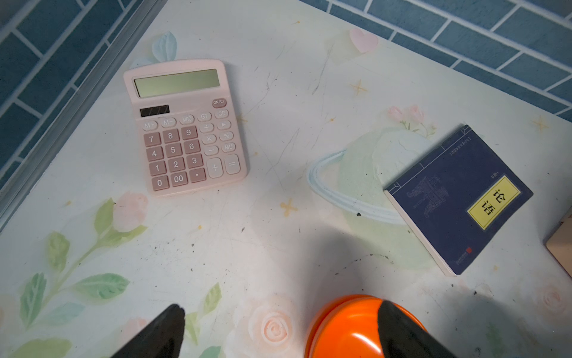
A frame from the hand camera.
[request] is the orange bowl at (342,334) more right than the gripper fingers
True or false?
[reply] True.
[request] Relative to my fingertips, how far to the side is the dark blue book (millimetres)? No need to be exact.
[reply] right by 251
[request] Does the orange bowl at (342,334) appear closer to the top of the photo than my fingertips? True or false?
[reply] False.
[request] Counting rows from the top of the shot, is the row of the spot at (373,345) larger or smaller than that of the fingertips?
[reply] Larger.
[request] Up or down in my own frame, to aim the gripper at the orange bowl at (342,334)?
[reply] down
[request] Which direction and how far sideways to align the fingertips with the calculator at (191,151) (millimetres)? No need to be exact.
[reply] left by 107
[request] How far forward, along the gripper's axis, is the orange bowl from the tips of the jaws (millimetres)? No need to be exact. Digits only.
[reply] 62
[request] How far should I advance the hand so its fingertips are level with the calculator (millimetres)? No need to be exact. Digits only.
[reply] 170
